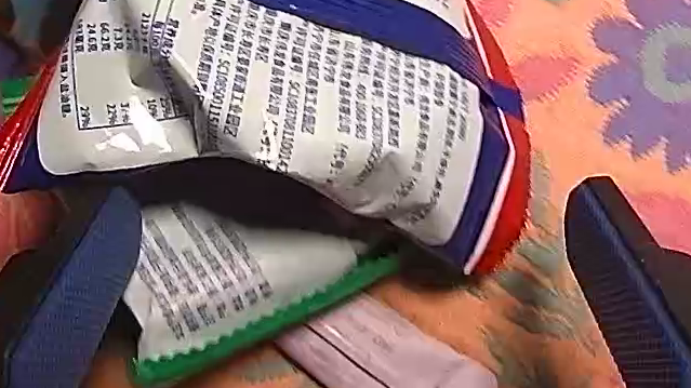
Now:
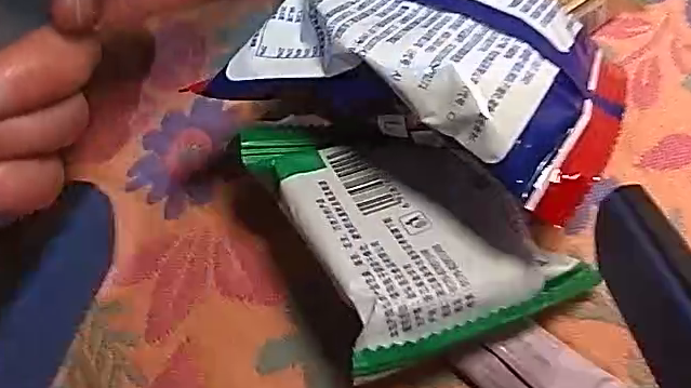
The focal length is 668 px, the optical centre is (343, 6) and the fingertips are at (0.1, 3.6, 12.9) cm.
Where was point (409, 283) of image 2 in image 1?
[190, 276]
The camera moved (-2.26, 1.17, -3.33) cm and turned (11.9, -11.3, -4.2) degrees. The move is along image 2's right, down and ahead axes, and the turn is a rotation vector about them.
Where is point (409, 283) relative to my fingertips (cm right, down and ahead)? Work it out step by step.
Same point in image 1: (190, 276)
Lens distortion: large, but it has little effect on this depth
Corrected for the turn = (190, 276) rotated by (-11.9, 11.3, 4.2) degrees = (289, 435)
Parallax in y = 435 - 283 = 152 px
Pixels from centre = 435 - 6 = 429 px
Depth = (focal length * move down - pixels from centre * move ahead) / parallax = (668 * 1.17 - 429 * (-3.33)) / 152 = (781.56 - (-1428.57)) / 152 = 2210.13 / 152 = 14.5 cm
Right of the camera: about 1.5 cm
Down from the camera: about 6.5 cm
From the fingertips = (right, down, depth) - fingertips = (1.5, 6.5, 14.5) - (0.1, 3.6, 12.9) = (1.4, 2.9, 1.6) cm
Would closing now pinch that exact spot? no
